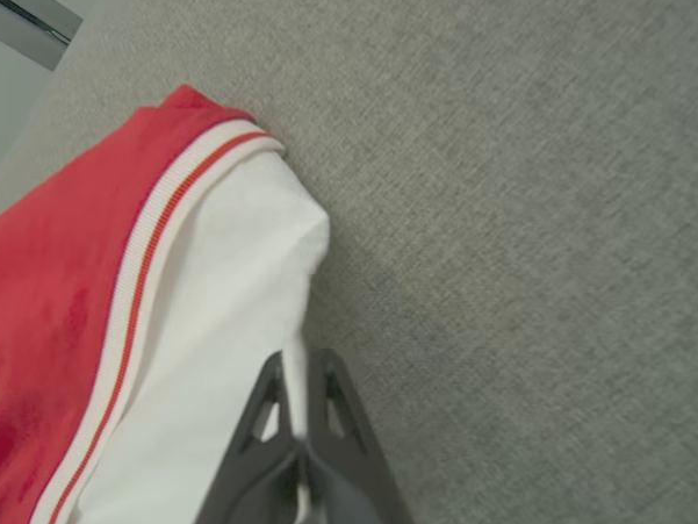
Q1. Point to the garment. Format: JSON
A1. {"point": [26, 367]}

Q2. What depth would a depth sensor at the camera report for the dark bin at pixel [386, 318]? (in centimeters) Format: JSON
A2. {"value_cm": null}

